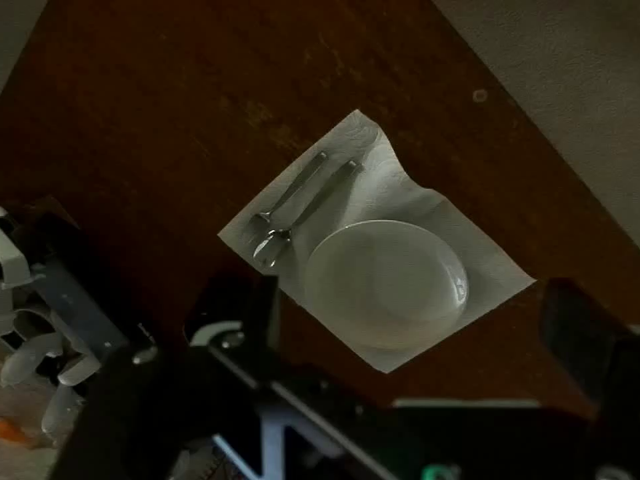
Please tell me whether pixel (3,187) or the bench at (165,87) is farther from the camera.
Pixel (3,187)

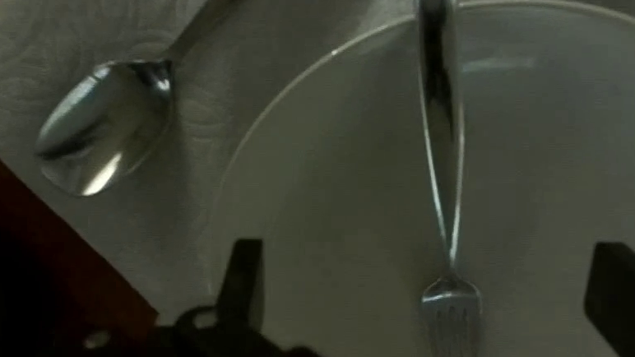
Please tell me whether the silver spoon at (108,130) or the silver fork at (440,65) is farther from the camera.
The silver spoon

